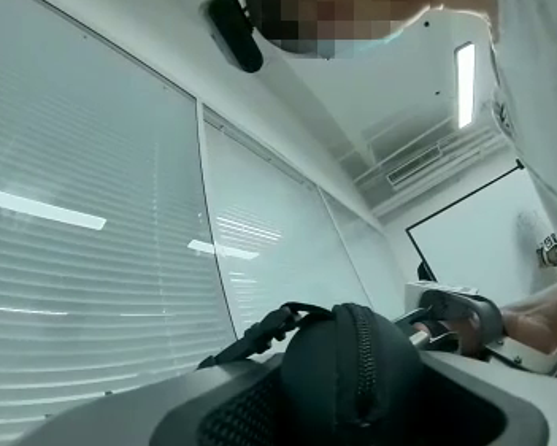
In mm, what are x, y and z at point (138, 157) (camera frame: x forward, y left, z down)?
(647, 387, -176)

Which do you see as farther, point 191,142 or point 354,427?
point 191,142

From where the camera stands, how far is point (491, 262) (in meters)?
1.024

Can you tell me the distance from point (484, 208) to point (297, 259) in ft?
3.855

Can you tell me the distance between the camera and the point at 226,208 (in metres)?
0.869

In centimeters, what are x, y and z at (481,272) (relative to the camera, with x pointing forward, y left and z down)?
(105.1, -117.4, 28.7)

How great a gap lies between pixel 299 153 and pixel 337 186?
723 mm

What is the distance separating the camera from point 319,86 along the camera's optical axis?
2175 millimetres

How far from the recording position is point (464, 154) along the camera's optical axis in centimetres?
277.6

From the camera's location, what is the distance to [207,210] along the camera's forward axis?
0.768 meters

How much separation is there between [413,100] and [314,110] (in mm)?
1306

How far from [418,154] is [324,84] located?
1.855 metres

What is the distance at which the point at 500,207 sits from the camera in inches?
40.53

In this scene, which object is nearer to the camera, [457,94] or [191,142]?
[191,142]

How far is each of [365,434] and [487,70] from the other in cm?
367.7

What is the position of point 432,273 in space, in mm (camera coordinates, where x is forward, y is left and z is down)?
(1232, -925, 312)

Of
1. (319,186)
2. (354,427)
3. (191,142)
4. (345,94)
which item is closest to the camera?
(354,427)

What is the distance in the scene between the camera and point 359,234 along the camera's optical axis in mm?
2190

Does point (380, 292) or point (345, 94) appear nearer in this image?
point (380, 292)

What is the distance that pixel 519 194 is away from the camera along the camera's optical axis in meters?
0.955

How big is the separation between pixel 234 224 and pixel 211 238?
142 mm

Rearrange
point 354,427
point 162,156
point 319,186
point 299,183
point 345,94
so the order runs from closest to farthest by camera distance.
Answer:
1. point 354,427
2. point 162,156
3. point 299,183
4. point 319,186
5. point 345,94

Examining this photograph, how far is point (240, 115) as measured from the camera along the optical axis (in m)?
1.384
